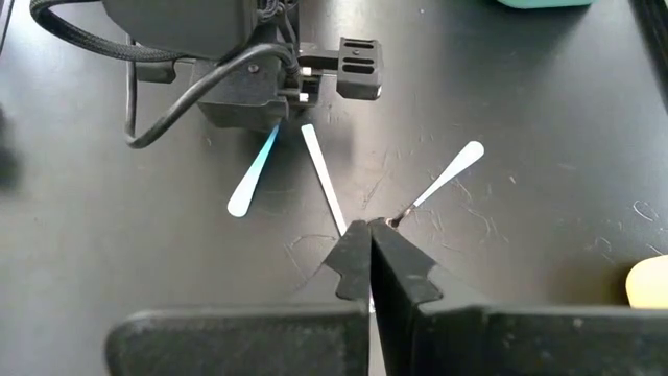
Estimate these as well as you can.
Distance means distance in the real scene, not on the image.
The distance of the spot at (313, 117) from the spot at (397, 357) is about 28.3 cm.
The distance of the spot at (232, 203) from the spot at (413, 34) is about 26.5 cm.
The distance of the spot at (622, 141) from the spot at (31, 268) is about 57.1 cm.
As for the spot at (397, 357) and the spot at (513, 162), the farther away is the spot at (513, 162).
